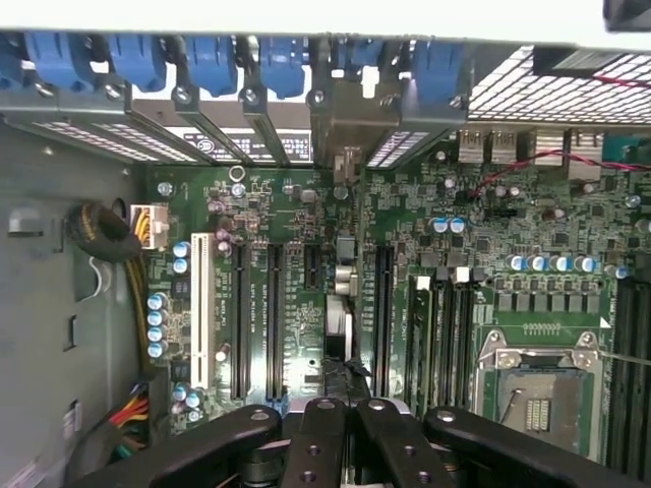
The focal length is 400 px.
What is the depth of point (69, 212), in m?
0.17
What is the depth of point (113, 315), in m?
0.21
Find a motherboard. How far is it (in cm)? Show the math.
Position in the image: (469, 287)
Endpoints: (149, 273), (615, 303)
Span in pixels = sqrt((615 - 149)^2 + (303 - 273)^2) = 467 px
Actual span ≈ 27.3 cm
Depth = focal length * actual span / span in pixels = 400 * 27.3 / 467 = 23.4 cm
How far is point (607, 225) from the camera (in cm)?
23.2
